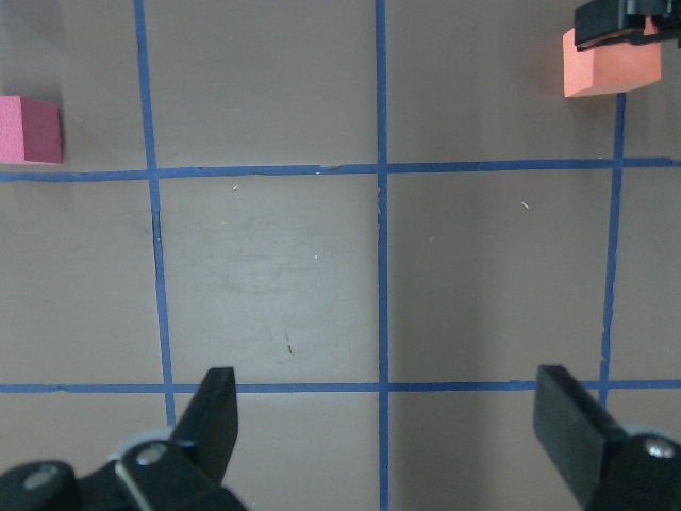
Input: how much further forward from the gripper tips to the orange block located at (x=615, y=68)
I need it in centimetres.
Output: Looks like 31 cm.
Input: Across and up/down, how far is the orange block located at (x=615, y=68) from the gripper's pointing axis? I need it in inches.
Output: Move 8 in to the right and 6 in up.
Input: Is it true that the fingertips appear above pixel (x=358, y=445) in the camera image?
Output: Yes.
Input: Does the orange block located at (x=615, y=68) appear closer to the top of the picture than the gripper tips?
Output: Yes.
